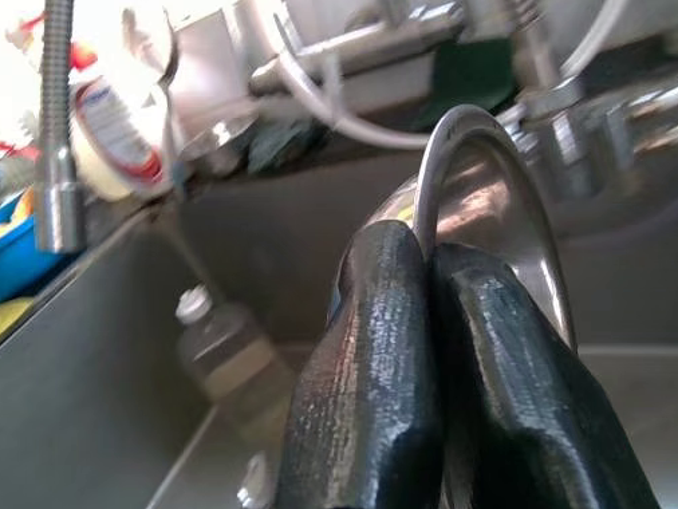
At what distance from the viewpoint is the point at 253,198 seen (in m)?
0.491

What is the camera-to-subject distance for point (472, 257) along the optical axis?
0.268 ft

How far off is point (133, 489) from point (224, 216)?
0.913 ft

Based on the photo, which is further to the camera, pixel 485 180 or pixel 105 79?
pixel 105 79

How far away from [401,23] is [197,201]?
0.273m

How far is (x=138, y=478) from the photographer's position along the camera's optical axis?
0.525 meters

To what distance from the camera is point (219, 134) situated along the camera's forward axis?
51.7cm

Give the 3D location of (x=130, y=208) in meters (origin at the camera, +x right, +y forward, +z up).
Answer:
(-0.222, 0.567, 0.050)

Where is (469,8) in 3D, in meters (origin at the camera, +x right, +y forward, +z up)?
(0.088, 0.347, 0.165)

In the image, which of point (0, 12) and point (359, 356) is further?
point (0, 12)

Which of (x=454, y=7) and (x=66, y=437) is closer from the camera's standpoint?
(x=454, y=7)

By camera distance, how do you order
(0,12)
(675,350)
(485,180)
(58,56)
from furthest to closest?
(0,12) > (675,350) > (58,56) > (485,180)

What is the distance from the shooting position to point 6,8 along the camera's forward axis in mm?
584

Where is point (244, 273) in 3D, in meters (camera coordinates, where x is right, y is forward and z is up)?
(-0.103, 0.576, -0.021)

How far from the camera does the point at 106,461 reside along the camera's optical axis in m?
0.499

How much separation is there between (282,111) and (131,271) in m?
0.221

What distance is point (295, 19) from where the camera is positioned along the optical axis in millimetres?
423

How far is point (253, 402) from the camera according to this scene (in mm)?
532

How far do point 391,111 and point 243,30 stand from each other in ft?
0.512

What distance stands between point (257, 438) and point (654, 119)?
1.525ft

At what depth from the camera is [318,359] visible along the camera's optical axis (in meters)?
0.065

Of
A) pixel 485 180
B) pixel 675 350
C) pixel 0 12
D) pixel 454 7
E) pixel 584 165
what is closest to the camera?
pixel 485 180

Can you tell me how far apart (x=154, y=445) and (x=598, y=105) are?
1.673 feet
